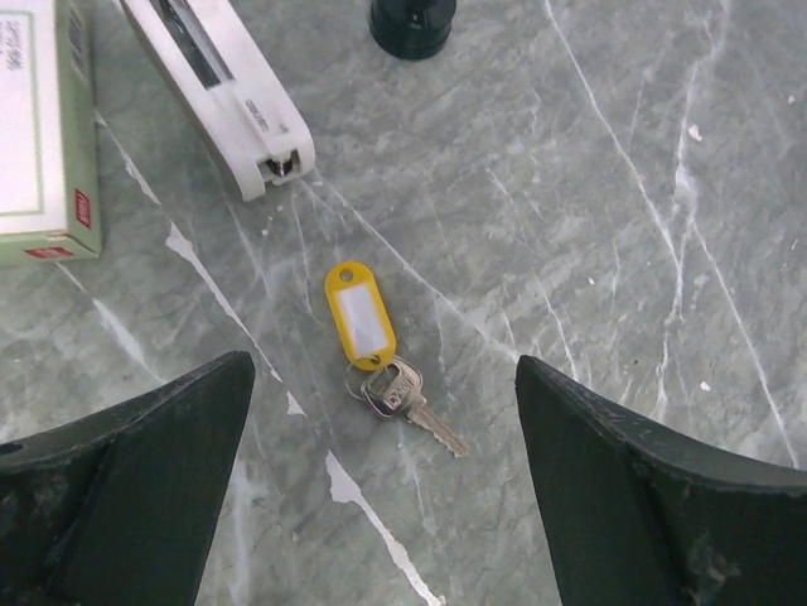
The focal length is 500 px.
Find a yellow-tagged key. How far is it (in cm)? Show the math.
Position in the image: (351, 289)
Edges: (341, 264), (378, 367)
Size in the image = sqrt((378 - 341)^2 + (367 - 264)^2) = 109 px
True size: about 4.8 cm
Depth = focal length * true size / size in the image = 500 * 4.8 / 109 = 22.0 cm
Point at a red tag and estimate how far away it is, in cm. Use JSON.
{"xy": [82, 202], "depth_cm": 18.4}
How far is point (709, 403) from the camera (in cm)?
23.6
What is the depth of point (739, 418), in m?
0.237
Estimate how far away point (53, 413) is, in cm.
18.6
